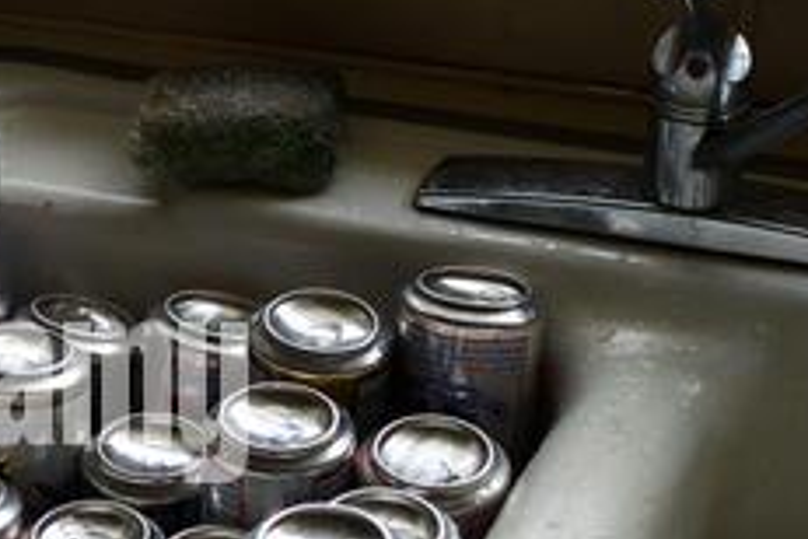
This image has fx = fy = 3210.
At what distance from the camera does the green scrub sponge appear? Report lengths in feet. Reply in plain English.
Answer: The camera is 4.9 feet from the green scrub sponge.
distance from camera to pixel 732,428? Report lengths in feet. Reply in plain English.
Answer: Depth: 4.6 feet.
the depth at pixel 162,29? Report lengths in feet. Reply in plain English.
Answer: It's roughly 5.4 feet from the lens.
